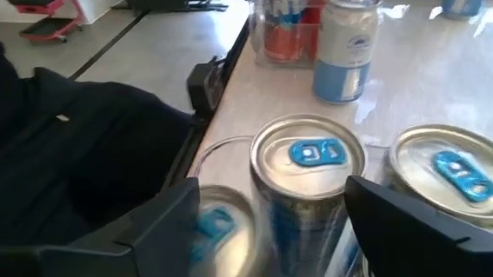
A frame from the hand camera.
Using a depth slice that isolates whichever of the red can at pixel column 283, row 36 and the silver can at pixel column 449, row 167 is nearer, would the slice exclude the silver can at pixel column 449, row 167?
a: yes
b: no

b: no

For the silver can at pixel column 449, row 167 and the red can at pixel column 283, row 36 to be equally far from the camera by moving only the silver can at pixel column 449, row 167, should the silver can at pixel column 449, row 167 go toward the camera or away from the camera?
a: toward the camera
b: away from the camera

b: away from the camera

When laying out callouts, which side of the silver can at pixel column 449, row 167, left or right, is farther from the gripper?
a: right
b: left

a: right

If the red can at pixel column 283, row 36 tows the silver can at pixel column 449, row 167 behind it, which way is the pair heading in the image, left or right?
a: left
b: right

a: left

